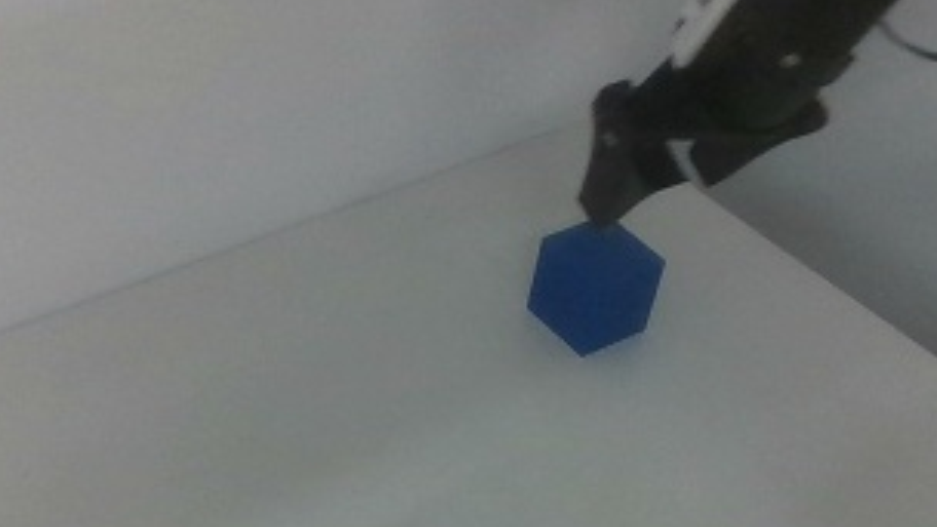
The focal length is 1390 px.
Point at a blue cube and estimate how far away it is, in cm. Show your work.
Pixel: (596, 275)
Edges: (537, 271), (652, 305)
Apparent size = sqrt((652 - 537)**2 + (305 - 271)**2) = 120 px
True size ~ 6.7 cm
Distance from the camera = focal length * true size / apparent size = 1390 * 6.7 / 120 = 77.6 cm
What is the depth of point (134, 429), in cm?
72.7
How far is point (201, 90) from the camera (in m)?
0.76
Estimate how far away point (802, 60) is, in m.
0.57
